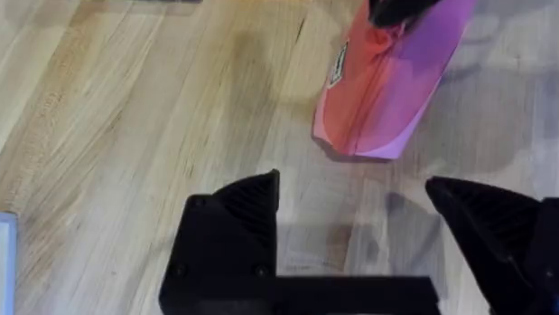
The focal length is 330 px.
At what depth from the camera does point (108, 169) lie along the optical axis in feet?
0.959

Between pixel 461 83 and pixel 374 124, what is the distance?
13.5 cm

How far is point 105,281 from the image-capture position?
0.263 meters

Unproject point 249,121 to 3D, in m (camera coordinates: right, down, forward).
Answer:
(-0.027, -0.033, 0.303)

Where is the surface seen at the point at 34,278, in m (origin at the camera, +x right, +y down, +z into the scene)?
(-0.199, 0.098, 0.266)

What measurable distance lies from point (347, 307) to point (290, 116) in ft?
0.726

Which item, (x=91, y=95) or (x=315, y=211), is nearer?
(x=315, y=211)

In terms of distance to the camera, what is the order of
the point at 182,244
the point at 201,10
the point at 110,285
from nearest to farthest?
the point at 182,244, the point at 110,285, the point at 201,10

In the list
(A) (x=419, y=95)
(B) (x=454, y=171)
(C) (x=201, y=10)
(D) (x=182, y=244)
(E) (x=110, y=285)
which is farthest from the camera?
(C) (x=201, y=10)

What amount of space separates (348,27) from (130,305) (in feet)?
1.041

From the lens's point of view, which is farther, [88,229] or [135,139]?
[135,139]

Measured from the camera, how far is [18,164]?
0.972 feet

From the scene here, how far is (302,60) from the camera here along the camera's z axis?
1.055ft

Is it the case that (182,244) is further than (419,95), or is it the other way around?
(419,95)

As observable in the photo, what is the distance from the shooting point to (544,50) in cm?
32.1

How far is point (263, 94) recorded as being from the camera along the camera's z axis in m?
0.311

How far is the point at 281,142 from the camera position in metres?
0.296

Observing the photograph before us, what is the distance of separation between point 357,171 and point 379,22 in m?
0.139

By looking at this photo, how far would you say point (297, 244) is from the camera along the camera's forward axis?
26.9 centimetres

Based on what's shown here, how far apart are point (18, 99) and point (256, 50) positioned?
0.764 ft

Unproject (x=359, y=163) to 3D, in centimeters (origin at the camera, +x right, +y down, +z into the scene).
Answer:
(7.1, 0.5, 28.9)

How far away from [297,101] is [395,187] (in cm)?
11.6

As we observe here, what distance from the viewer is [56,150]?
299mm
